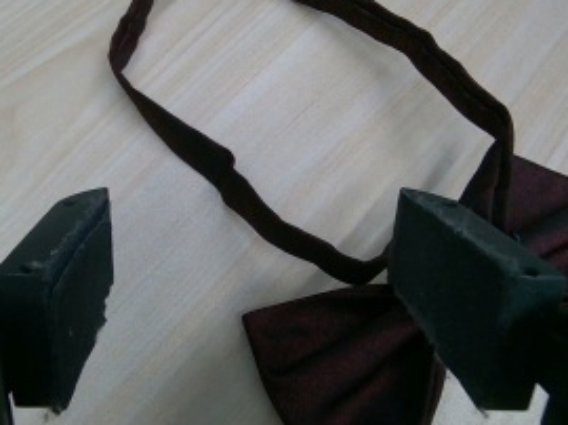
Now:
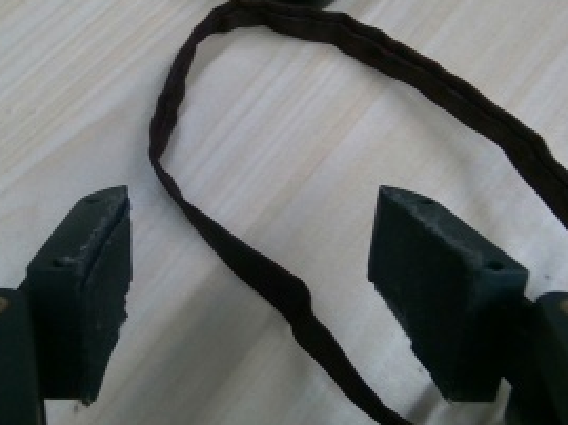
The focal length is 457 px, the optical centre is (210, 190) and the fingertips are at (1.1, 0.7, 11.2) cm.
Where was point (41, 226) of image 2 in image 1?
[17, 124]
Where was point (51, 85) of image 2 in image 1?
[38, 21]
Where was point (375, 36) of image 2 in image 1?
out of view
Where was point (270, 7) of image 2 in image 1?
out of view
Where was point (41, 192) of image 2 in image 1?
[21, 98]
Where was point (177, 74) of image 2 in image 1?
[138, 4]
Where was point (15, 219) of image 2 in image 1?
out of view
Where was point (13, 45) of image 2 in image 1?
out of view
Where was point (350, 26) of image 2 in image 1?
out of view
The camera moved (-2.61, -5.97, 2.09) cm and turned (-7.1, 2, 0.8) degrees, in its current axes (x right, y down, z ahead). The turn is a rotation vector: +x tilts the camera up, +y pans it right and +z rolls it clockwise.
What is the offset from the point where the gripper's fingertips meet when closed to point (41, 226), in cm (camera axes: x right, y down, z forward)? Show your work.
Match in image 1: (17, 124)
Lens distortion: small
Without the rotation = (17, 124) rotated by (7.1, -2, -0.8) degrees = (-9, 66)
Shift in y = 66 - 226 = -160 px
Pixels from centre = 66 - 190 = -124 px
Depth = (focal length * move down - pixels from centre * move ahead) / shift = (457 * (-5.97) - (-124) * 2.09) / (-160) = (-2728.29 - (-259.16)) / (-160) = -2469.13 / (-160) = 15.4 cm
Right of the camera = (x - centre x) * depth / focal length = (41 - 210) * 15.4 / 457 = -5.7 cm
Down from the camera = (y - centre y) * depth / focal length = (226 - 190) * 15.4 / 457 = 1.2 cm
Offset = (right, down, depth) - fingertips = (-5.7, 1.2, 15.4) - (1.1, 0.7, 11.2) = (-6.8, 0.5, 4.2) cm
Would closing now pinch that exact spot? no
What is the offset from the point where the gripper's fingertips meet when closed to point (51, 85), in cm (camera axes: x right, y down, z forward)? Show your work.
Match in image 1: (38, 21)
Lens distortion: small
Without the rotation = (38, 21) rotated by (7.1, -2, -0.8) degrees = (6, -47)
Shift in y = -47 - 85 = -132 px
Pixels from centre = -47 - 190 = -237 px
Depth = (focal length * move down - pixels from centre * move ahead) / shift = (457 * (-5.97) - (-237) * 2.09) / (-132) = (-2728.29 - (-495.33)) / (-132) = -2232.96 / (-132) = 16.9 cm
Right of the camera = (x - centre x) * depth / focal length = (51 - 210) * 16.9 / 457 = -5.9 cm
Down from the camera = (y - centre y) * depth / focal length = (85 - 190) * 16.9 / 457 = -3.9 cm
Offset = (right, down, depth) - fingertips = (-5.9, -3.9, 16.9) - (1.1, 0.7, 11.2) = (-7.0, -4.6, 5.7) cm
Would closing now pinch that exact spot? no
